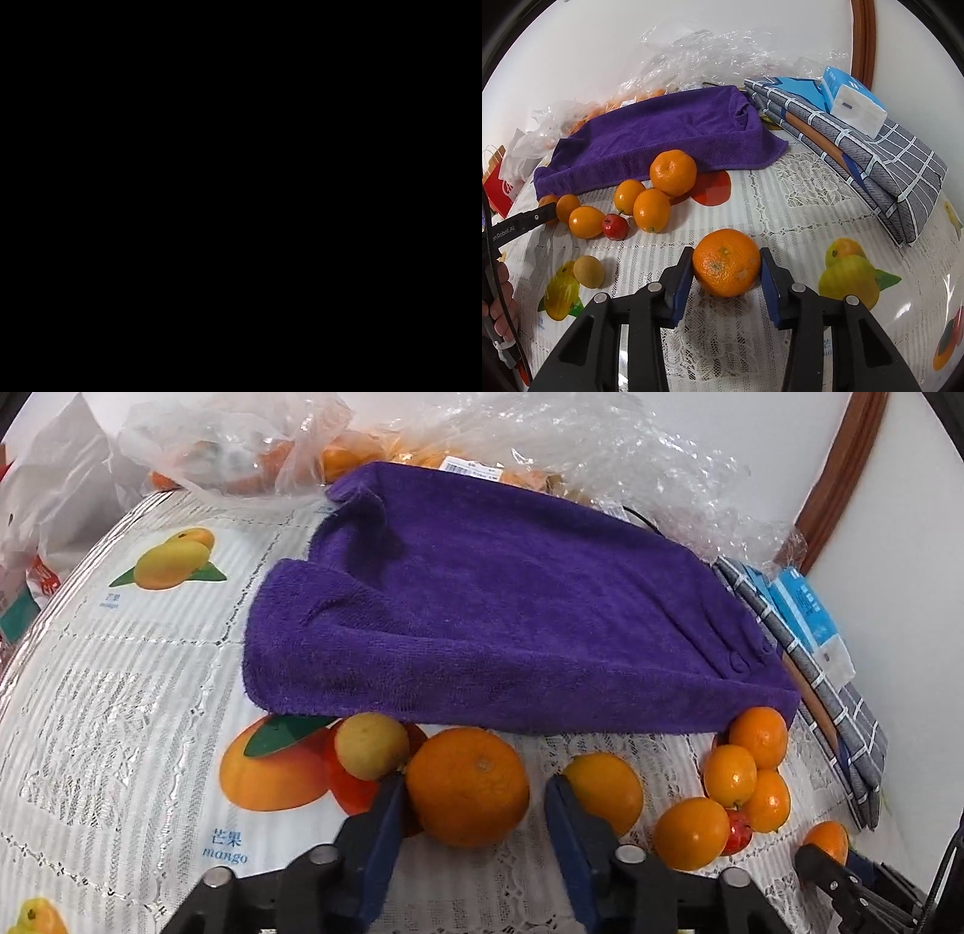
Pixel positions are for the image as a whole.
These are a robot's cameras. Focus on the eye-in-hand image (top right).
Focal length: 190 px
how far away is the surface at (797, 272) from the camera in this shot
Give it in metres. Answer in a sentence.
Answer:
Seen from the camera, the surface at (797, 272) lies at a depth of 0.116 metres.
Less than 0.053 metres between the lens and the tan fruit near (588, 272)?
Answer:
No
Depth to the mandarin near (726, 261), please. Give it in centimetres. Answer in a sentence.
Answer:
The distance from the camera to the mandarin near (726, 261) is 9.4 centimetres.
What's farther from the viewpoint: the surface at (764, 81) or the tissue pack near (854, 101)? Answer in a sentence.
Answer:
Of the surface at (764, 81) and the tissue pack near (854, 101), the more distant from the viewpoint is the surface at (764, 81).
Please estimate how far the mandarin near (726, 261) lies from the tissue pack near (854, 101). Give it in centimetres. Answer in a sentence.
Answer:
As the crow flies, the mandarin near (726, 261) to the tissue pack near (854, 101) is 26.1 centimetres.
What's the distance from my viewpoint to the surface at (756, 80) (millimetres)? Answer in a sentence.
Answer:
The distance between the lens and the surface at (756, 80) is 254 millimetres.
